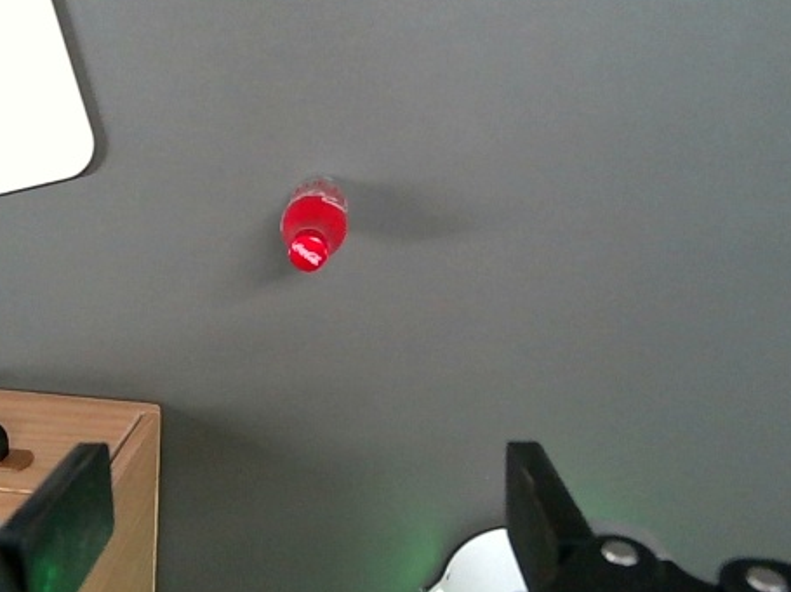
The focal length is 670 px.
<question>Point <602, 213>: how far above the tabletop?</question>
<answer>About 0.0 inches.</answer>
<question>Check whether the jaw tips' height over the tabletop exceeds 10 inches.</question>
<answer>Yes.</answer>
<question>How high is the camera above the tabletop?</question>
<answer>About 24.2 inches.</answer>
